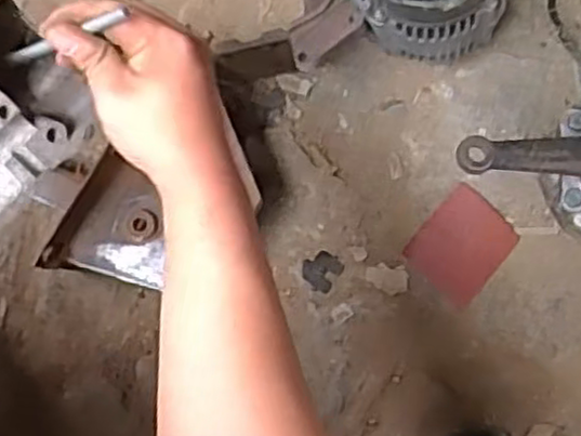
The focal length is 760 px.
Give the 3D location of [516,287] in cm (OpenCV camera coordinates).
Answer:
(23.3, 7.1, 76.1)

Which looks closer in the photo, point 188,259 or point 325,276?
point 188,259

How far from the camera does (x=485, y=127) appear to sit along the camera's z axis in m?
0.750

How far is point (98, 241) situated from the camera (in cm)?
68.7

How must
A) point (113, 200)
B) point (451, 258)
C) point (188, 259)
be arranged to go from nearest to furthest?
point (188, 259)
point (113, 200)
point (451, 258)

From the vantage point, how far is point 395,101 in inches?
30.20

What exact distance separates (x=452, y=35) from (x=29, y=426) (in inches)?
21.08

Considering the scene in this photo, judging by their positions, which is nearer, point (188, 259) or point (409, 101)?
point (188, 259)

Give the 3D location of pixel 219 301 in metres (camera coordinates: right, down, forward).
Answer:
(-0.041, 0.049, 0.448)

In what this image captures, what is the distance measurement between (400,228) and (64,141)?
352 millimetres

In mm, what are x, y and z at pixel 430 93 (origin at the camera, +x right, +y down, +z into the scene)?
(144, -128, 771)

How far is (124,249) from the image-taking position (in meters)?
0.685

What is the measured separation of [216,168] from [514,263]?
406 millimetres

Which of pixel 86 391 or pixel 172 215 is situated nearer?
pixel 172 215

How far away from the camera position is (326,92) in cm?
76.8

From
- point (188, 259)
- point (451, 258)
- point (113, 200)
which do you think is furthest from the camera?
point (451, 258)

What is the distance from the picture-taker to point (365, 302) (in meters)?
0.750

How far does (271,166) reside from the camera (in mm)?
762

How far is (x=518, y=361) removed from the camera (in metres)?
0.751

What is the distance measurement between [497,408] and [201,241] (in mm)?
427

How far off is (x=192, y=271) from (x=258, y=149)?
0.324 metres

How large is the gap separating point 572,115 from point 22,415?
22.97 inches

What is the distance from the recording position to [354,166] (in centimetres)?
76.8
